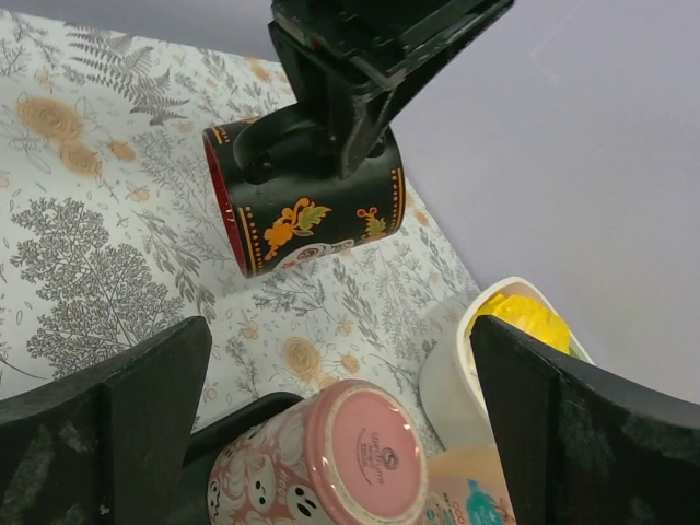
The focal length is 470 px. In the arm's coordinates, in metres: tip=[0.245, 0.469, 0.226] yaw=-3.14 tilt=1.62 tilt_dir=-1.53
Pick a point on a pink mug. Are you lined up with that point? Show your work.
Pink mug: at (323, 467)
Where the gripper would land if lowered vertically: (127, 498)
Error right in the picture ≈ 0.059 m
Error up in the picture ≈ -0.002 m
Picture right, in the arm's axes = (cos(yaw), sin(yaw)) = (cos(-3.14), sin(-3.14)) = (-1.000, -0.002)
Picture up, in the arm's axes = (-sin(yaw), cos(yaw)) = (0.002, -1.000)
Move = error right · picture right + error up · picture up = 0.059 · (-1.000, -0.002) + (-0.002) · (0.002, -1.000) = (-0.059, 0.002) m
New position = tip + move = (0.245, 0.469) + (-0.059, 0.002) = (0.186, 0.471) m
Distance to move = √((-0.059)² + 0.002²) = 0.059 m
Lined up (within 0.02 m)? 0.059 ≥ 0.02, so no
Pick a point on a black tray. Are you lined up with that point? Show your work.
Black tray: at (210, 440)
Where the gripper would land if lowered vertically: (127, 498)
Error right in the picture ≈ 0.037 m
Error up in the picture ≈ 0.040 m
Picture right, in the arm's axes = (cos(yaw), sin(yaw)) = (cos(-3.14), sin(-3.14)) = (-1.000, -0.002)
Picture up, in the arm's axes = (-sin(yaw), cos(yaw)) = (0.002, -1.000)
Move = error right · picture right + error up · picture up = 0.037 · (-1.000, -0.002) + 0.040 · (0.002, -1.000) = (-0.037, -0.040) m
New position = tip + move = (0.245, 0.469) + (-0.037, -0.040) = (0.208, 0.429) m
Distance to move = √((-0.037)² + (-0.040)²) = 0.054 m
Lined up (within 0.02 m)? 0.054 ≥ 0.02, so no
